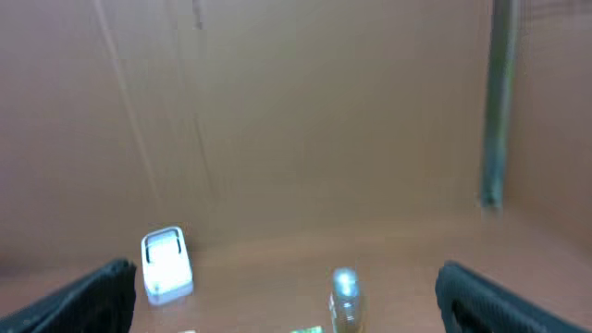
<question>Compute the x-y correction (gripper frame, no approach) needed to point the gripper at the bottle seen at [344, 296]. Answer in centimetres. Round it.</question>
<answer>6 to the right, then 21 down</answer>
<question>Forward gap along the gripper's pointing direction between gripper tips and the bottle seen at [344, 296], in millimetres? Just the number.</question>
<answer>184</answer>
